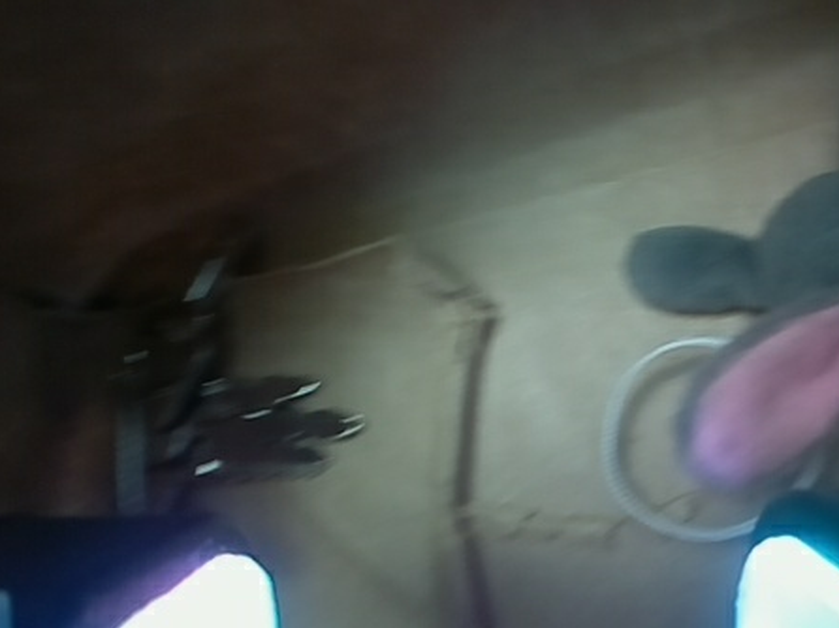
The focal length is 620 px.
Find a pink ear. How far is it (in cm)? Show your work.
Pixel: (787, 393)
Edge pixels: (758, 345), (826, 435)
Apparent size = √((826 - 758)² + (435 - 345)²) = 113 px
True size ≈ 1.3 cm
Distance = focal length × true size / apparent size = 620 × 1.3 / 113 = 7.1 cm
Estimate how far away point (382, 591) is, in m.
0.118
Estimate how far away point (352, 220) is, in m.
0.134
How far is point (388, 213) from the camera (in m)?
0.132
